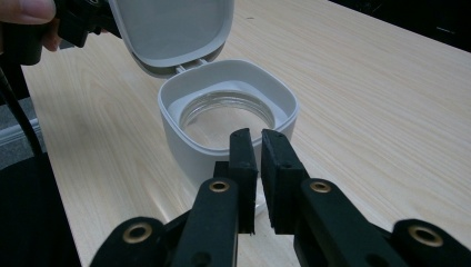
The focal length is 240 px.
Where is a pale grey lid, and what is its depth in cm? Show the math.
Pixel: (173, 30)
Endpoints: (122, 38), (226, 38)
Apparent size = 226 - 122 = 104 px
Actual size ~ 7.0 cm
Depth = focal length * actual size / apparent size = 240 * 7.0 / 104 = 16.2 cm
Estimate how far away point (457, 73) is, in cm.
35.8
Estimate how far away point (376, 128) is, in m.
0.274
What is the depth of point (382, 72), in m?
0.353
